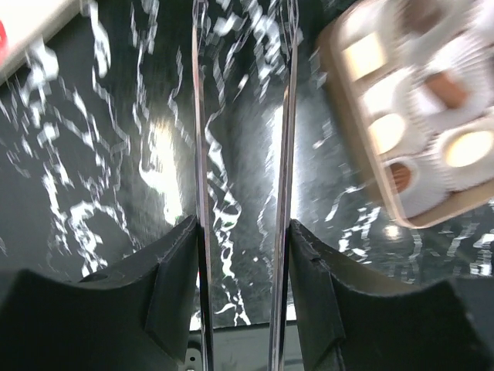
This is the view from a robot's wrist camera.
By how much should the gripper move forward to bring its tips level with the box seen at (351,139)?
[A] 24.7 centimeters [B] 12.9 centimeters
B
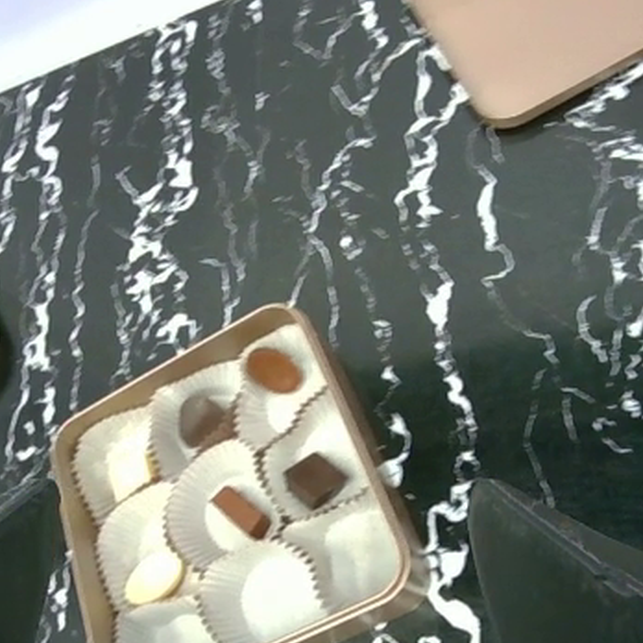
By how much should the gripper move forward to bring its tips level with the box seen at (401,564)?
[A] 6.1 centimeters [B] 12.3 centimeters [C] 17.4 centimeters [D] 8.6 centimeters
D
